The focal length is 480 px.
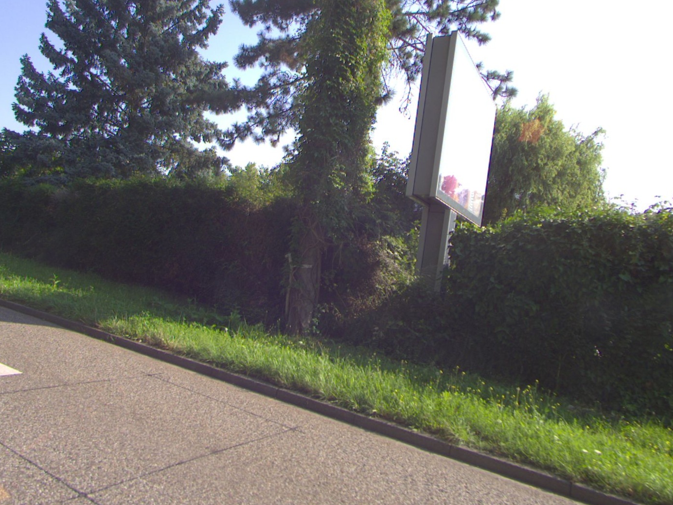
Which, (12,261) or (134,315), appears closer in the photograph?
(134,315)

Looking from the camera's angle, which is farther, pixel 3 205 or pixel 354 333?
pixel 3 205

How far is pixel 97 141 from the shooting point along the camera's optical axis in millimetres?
17144

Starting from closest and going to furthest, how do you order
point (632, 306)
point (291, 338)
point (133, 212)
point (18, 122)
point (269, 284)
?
point (632, 306), point (291, 338), point (269, 284), point (133, 212), point (18, 122)

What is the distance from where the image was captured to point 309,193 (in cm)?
833

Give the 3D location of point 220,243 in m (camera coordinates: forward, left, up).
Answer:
(10.66, 2.61, 0.18)

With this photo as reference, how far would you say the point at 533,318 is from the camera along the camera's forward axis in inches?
276

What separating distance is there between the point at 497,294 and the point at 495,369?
1.08 m

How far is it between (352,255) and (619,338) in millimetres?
4117

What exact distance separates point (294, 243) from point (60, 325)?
410cm

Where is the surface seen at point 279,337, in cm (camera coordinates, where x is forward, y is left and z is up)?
(764, 92, -131)

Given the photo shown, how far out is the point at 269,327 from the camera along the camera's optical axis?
8759 millimetres

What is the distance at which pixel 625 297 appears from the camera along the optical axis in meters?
6.55

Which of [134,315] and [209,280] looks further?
[209,280]

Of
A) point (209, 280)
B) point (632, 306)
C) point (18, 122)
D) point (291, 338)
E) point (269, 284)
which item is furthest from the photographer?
point (18, 122)

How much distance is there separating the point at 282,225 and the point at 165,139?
13.0m

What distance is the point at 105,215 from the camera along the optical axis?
42.3 feet

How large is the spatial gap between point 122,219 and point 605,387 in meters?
11.2

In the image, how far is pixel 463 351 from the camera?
24.3 ft

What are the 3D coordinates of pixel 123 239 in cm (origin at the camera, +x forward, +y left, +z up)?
(1238, 558, 32)

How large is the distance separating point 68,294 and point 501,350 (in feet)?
24.3

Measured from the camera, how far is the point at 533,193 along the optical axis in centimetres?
2199

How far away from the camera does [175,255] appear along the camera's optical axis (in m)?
11.5
